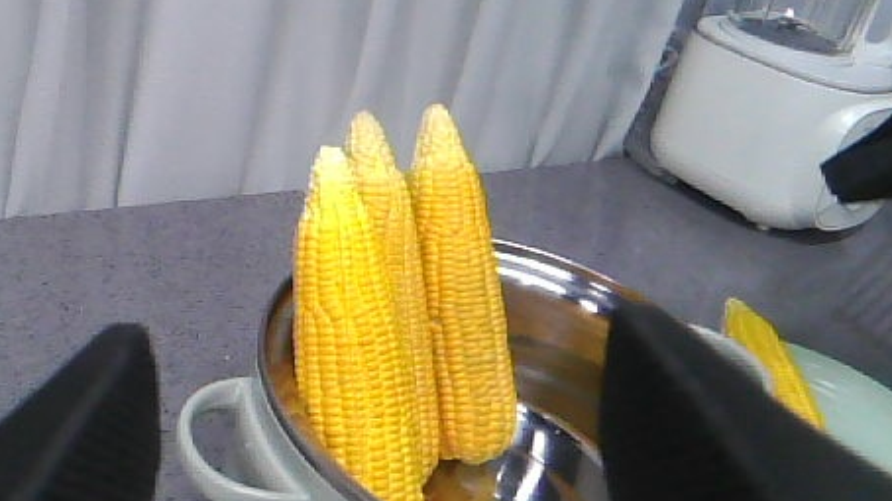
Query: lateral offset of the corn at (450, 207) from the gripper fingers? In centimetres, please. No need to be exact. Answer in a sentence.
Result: The arm's lateral step to align the jaws with the corn at (450, 207) is 4 cm to the right.
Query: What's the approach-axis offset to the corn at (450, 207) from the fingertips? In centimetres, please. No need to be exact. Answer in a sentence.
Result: In the pointing direction, the distance still to close between the jaws and the corn at (450, 207) is 34 cm.
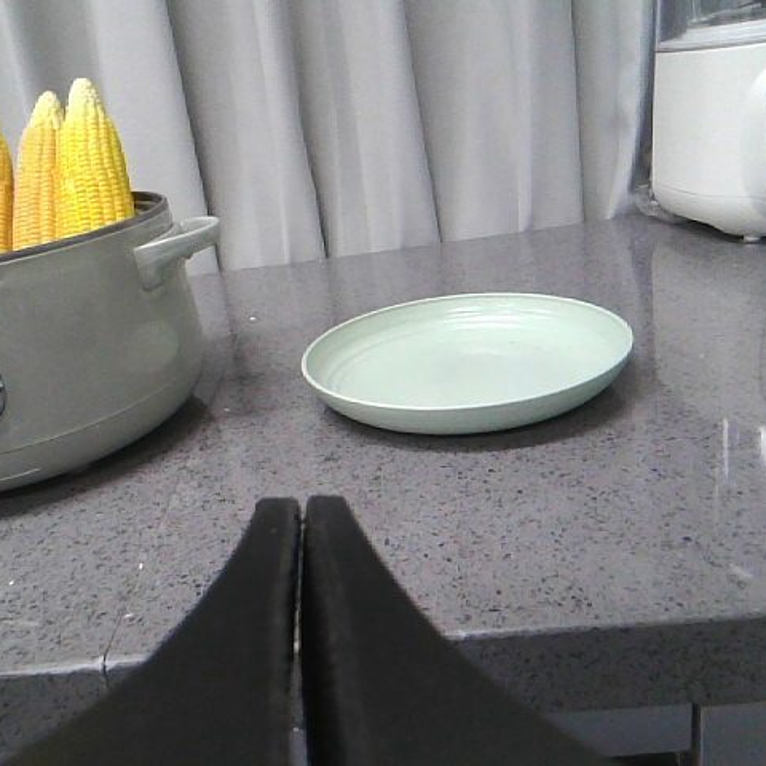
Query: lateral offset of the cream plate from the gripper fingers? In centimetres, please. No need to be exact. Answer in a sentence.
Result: The arm's lateral step to align the jaws with the cream plate is 12 cm to the right.
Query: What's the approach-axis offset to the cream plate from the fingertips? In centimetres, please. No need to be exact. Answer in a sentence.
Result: In the pointing direction, the distance still to close between the jaws and the cream plate is 37 cm.
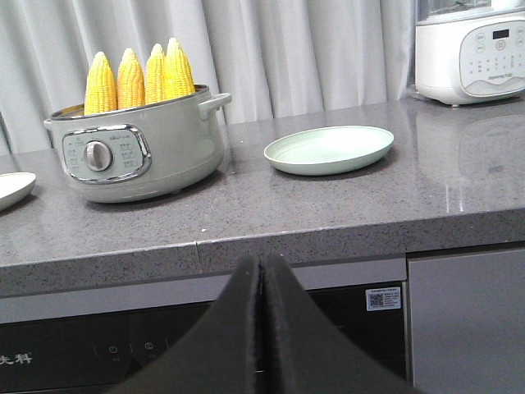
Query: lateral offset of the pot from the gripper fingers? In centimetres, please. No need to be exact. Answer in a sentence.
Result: The arm's lateral step to align the jaws with the pot is 15 cm to the left.
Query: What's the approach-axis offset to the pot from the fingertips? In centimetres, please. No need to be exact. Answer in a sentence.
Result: In the pointing direction, the distance still to close between the jaws and the pot is 41 cm.
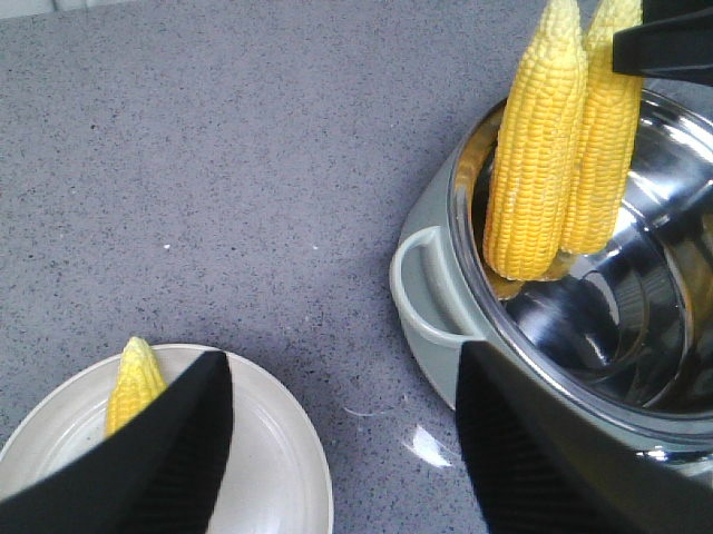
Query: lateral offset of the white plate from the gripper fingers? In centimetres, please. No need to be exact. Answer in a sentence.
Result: The arm's lateral step to align the jaws with the white plate is 4 cm to the left.
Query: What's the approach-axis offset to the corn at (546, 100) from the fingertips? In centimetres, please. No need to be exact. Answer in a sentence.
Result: In the pointing direction, the distance still to close between the jaws and the corn at (546, 100) is 21 cm.
